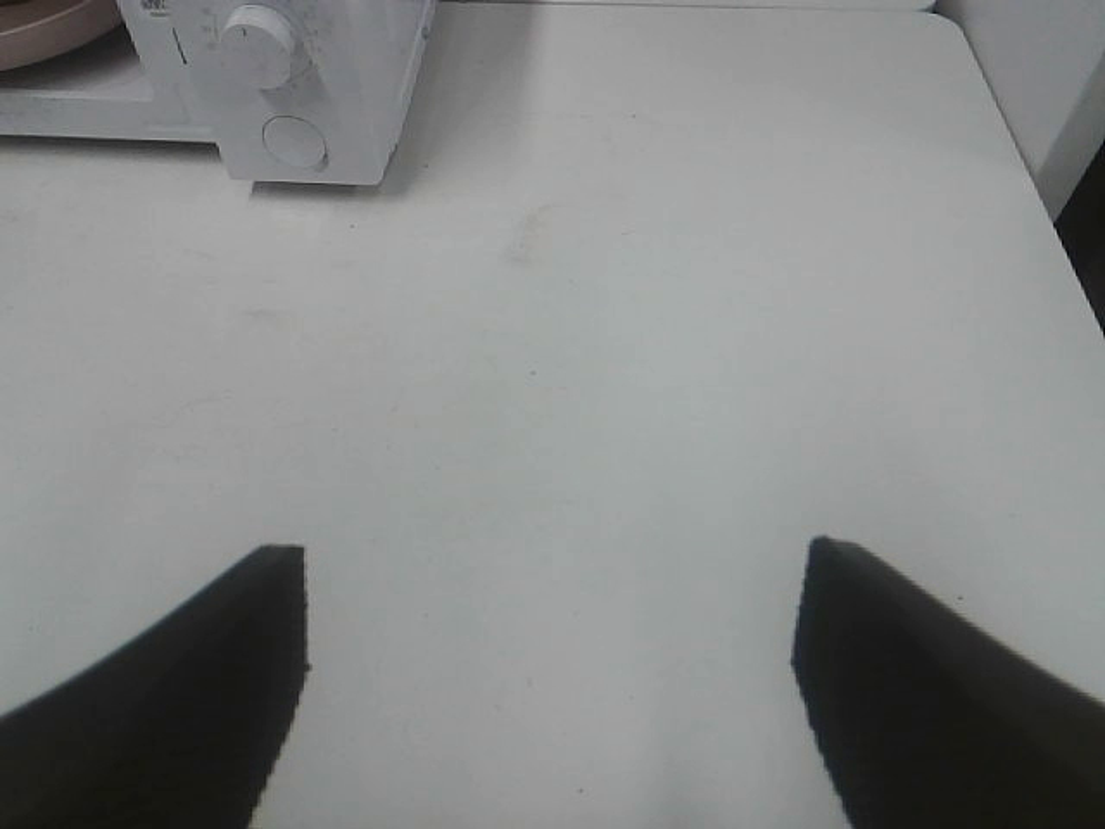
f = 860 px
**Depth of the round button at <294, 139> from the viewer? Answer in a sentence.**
The round button at <294, 139> appears at a camera distance of 48.9 cm.

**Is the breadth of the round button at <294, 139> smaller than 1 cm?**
no

